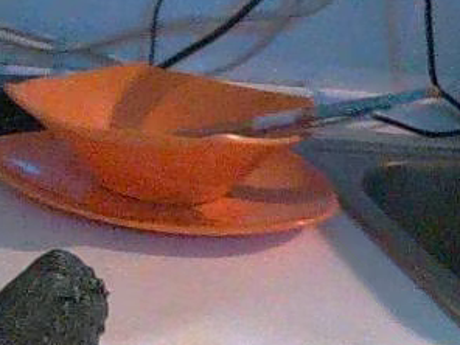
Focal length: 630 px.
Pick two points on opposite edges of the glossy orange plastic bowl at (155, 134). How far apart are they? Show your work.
Real size ≈ 14.2 cm
Edges: (20, 106), (265, 157)
Size in pixels = √((265 − 20)² + (157 − 106)²) = 250 px
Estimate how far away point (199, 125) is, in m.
0.486
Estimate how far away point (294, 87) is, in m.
0.640
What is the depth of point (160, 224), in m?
0.371
